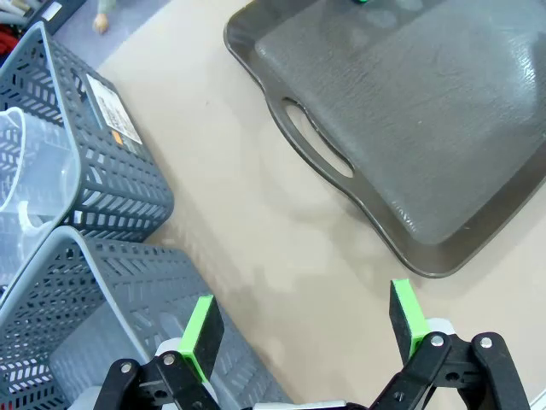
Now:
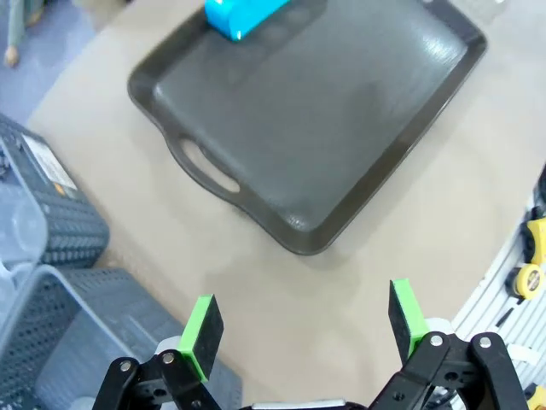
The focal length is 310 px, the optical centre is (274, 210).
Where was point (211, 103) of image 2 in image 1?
[326, 67]
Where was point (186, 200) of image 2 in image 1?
[278, 179]
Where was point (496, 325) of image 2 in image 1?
out of view
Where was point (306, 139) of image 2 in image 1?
[440, 129]
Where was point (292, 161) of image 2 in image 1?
[421, 152]
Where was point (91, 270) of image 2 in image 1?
[138, 245]
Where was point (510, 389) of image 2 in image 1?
on the gripper
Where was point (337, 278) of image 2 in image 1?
[449, 312]
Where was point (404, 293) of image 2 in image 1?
on the gripper
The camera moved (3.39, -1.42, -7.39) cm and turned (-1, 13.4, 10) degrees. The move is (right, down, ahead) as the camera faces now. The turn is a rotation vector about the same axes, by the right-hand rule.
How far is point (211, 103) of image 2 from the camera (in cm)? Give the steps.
Same point in image 1: (326, 67)
Lens distortion: too large to triangulate
Depth by eye ≈ 32.6 cm
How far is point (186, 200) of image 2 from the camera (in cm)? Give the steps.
Same point in image 1: (278, 179)
Lens distortion: small
With the camera's turn undone = (278, 179) rotated by (1, -13.4, -10) degrees = (198, 179)
Parallax in y = 179 - 200 = -21 px
Pixels from centre = 179 - 210 = -31 px
Depth = (focal length × move down - pixels from centre × move ahead) / parallax = (310 × (-1.42) - (-31) × (-7.39)) / (-21) = (-440.2 - 229.09) / (-21) = -669.29 / (-21) = 31.9 cm
